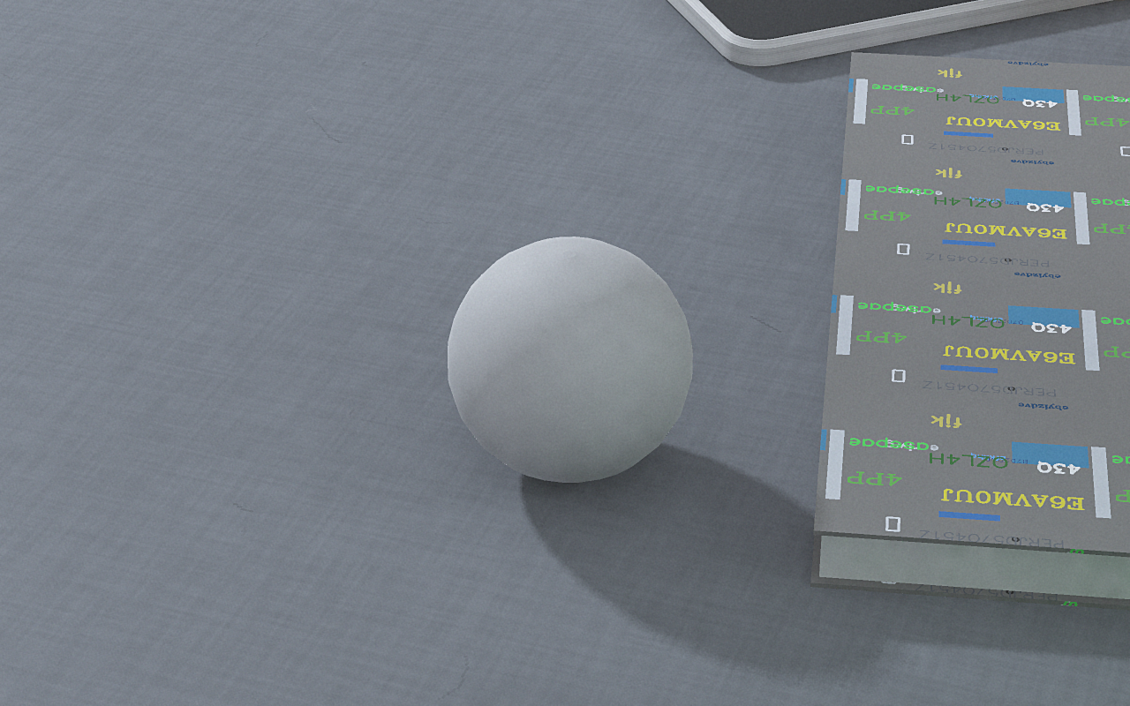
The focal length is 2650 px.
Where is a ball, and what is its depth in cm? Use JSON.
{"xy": [569, 359], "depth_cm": 49.8}
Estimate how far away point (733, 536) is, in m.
0.514
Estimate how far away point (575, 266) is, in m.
0.506
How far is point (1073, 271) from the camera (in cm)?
57.0
